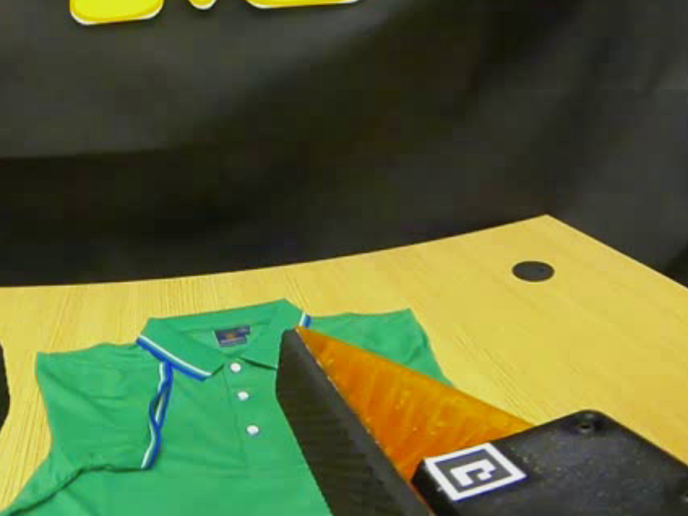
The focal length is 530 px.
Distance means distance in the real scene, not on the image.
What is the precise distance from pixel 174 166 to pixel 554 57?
0.57 metres

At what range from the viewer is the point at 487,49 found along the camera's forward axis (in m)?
0.64

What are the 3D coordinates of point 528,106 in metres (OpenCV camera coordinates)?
(0.287, -0.224, 0.717)

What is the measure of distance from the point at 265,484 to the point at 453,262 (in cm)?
45.1

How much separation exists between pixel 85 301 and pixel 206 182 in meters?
0.22

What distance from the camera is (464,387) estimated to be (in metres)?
0.45

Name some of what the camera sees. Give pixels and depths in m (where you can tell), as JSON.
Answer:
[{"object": "wooden table", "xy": [612, 356]}, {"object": "green polo shirt", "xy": [206, 502], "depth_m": 0.304}]

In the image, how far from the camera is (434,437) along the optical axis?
106 mm

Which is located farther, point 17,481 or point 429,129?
point 429,129

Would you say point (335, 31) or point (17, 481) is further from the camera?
point (335, 31)

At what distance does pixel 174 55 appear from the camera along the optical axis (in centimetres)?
49.7

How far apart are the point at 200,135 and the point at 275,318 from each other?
248mm

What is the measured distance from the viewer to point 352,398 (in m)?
0.12

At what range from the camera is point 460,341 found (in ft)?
1.71

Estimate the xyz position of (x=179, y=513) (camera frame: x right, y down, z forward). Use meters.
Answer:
(-0.081, 0.190, 0.289)

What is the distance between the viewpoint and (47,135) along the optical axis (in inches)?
19.21

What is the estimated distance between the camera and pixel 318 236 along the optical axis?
2.255ft

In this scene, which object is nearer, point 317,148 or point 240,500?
point 240,500
